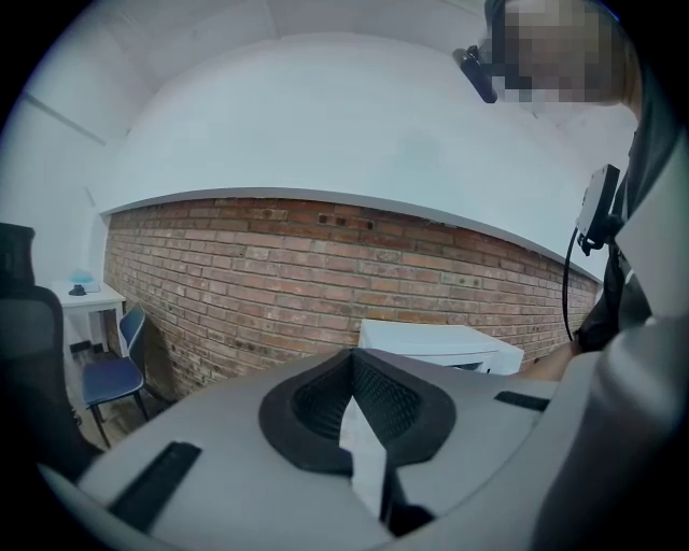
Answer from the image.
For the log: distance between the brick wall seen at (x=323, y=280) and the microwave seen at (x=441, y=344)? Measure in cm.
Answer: About 47 centimeters.
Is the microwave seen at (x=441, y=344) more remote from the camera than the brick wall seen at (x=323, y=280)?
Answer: no
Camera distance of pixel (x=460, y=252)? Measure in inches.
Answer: That's 26 inches.
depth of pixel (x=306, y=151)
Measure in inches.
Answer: Depth: 20 inches.
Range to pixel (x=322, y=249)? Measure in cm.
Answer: 65 centimeters or so.
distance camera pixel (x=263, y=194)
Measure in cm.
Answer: Estimated at 57 centimeters.
